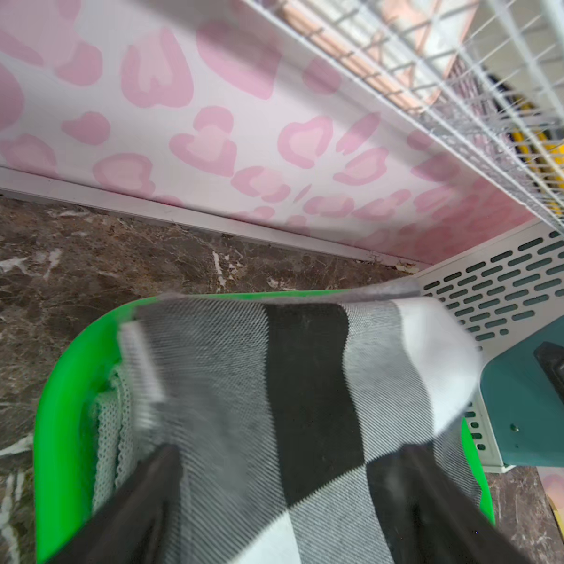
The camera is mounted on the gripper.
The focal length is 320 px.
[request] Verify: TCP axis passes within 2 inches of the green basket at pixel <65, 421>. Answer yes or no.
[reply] No.
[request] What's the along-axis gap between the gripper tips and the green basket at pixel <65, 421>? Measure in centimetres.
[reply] Around 4.5 centimetres forward.
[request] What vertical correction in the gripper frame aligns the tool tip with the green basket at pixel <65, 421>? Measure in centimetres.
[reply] You'd move 3.8 centimetres down.
